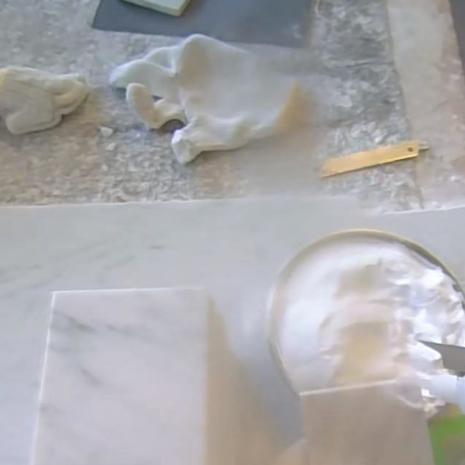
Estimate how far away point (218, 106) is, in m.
0.489
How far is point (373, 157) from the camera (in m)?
0.490
